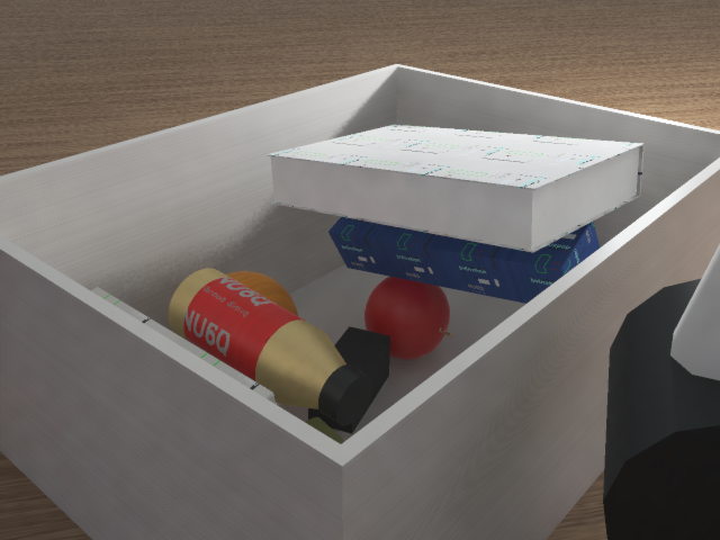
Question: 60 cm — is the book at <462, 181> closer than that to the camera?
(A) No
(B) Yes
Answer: B

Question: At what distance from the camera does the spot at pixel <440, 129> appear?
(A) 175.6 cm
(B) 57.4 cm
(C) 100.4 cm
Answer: B

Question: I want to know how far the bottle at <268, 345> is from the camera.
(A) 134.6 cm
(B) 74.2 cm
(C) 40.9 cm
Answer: C

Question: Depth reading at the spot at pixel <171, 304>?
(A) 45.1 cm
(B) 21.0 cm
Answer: A

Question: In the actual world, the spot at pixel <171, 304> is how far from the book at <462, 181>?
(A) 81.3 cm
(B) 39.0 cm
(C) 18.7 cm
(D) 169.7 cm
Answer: C

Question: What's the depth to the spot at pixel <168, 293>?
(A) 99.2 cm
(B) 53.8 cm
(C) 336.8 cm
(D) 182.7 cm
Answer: B

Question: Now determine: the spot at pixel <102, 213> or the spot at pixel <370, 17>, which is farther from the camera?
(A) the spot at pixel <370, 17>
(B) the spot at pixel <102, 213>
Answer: A

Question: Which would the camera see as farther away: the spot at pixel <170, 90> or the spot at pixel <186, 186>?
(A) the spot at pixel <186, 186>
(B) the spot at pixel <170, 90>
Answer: B

